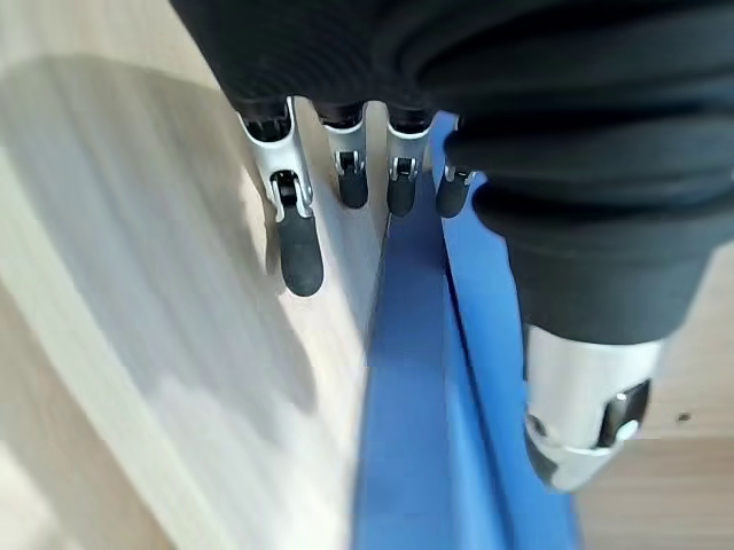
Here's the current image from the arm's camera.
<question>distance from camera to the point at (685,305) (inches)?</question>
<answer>2.5 in</answer>
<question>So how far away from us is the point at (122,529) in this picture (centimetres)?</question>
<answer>7.8 cm</answer>
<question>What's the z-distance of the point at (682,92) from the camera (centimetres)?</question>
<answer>4.3 cm</answer>
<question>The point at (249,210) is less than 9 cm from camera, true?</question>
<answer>no</answer>
